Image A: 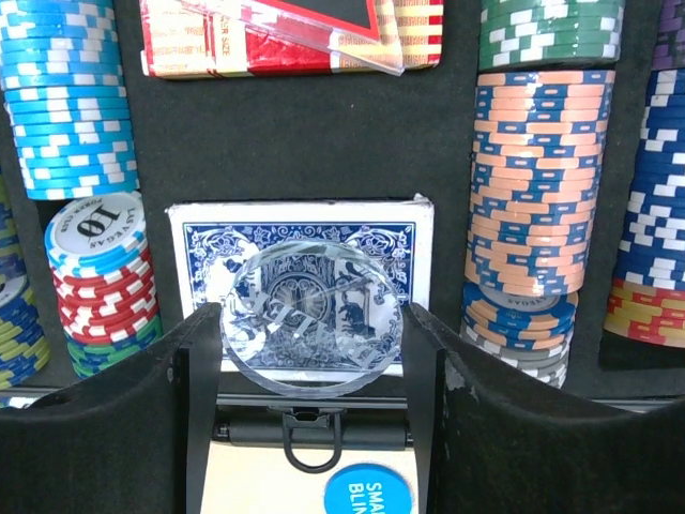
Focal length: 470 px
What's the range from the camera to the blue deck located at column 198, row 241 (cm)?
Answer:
The blue deck located at column 198, row 241 sits about 16.0 cm away.
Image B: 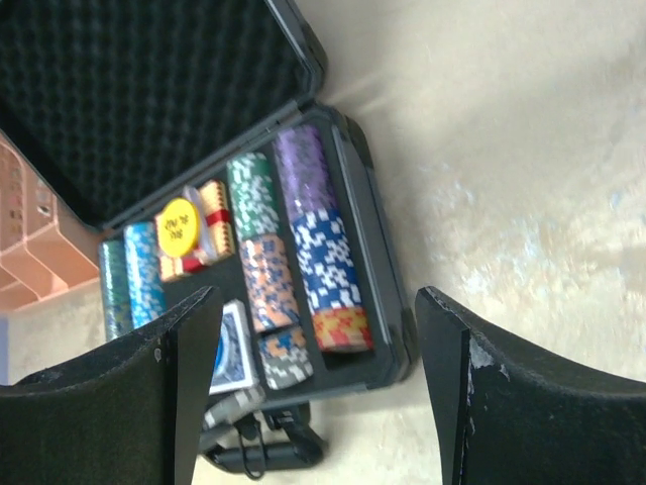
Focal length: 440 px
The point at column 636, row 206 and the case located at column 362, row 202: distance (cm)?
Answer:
Straight line: 16.5 cm.
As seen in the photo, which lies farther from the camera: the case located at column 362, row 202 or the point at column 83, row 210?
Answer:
I'd go with the point at column 83, row 210.
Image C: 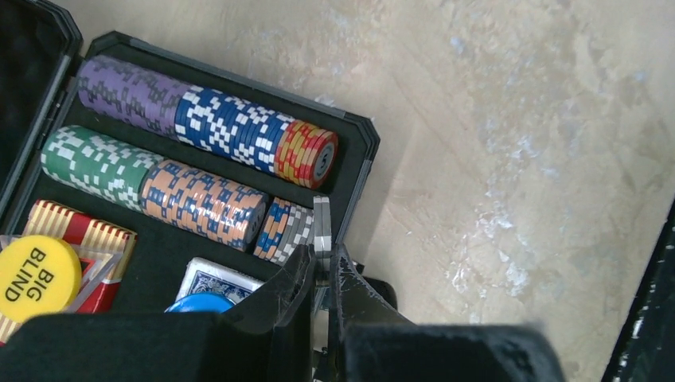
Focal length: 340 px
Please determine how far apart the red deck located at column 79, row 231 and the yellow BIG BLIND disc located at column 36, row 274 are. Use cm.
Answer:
It's about 3.1 cm.
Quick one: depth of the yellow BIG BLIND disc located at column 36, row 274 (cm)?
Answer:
That's 19.2 cm.
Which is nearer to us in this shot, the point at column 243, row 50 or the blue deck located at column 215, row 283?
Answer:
The blue deck located at column 215, row 283.
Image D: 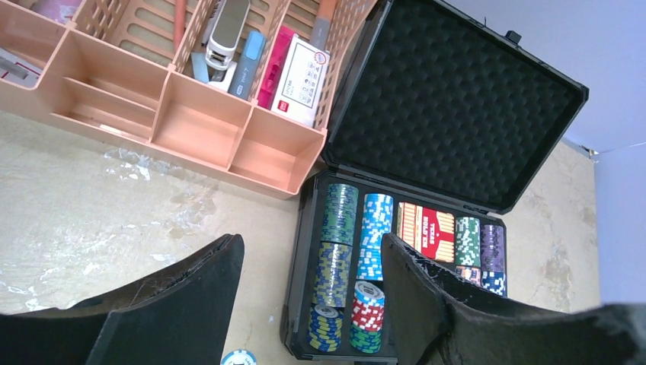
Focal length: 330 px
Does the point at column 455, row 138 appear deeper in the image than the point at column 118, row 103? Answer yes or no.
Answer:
yes
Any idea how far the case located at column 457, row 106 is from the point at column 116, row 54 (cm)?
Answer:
Straight line: 37.9 cm.
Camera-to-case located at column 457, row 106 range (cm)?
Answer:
Around 42.2 cm.
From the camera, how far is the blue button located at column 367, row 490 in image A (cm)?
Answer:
About 26.3 cm from the camera.
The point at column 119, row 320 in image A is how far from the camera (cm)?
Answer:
The camera is 16.7 cm from the point at column 119, row 320 in image A.
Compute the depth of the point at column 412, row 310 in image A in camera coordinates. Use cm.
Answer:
13.5 cm, roughly.
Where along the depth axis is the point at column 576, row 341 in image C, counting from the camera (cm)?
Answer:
I'd estimate 25.9 cm.
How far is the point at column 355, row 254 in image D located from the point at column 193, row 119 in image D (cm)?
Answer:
Somewhere around 23.9 cm.
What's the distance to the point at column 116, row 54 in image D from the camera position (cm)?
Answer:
Around 28.4 cm.
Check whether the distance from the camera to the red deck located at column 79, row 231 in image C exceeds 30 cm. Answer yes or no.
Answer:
no
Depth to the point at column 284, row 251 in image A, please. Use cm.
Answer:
15.8 cm, roughly.
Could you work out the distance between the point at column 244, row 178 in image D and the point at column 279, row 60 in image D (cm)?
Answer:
I'd say 15.8 cm.
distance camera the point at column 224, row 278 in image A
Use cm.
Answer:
Its depth is about 16.3 cm.
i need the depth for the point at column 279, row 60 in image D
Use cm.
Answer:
The camera is 40.4 cm from the point at column 279, row 60 in image D.
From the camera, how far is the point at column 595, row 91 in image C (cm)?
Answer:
27.6 cm, roughly.
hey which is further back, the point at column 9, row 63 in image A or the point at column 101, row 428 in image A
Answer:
I think the point at column 9, row 63 in image A.
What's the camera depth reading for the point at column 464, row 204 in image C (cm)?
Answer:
Estimated at 26.9 cm.
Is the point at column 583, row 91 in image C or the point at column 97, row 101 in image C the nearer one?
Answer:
The point at column 97, row 101 in image C is nearer.
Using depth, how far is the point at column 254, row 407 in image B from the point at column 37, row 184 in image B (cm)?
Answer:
approx 44.7 cm
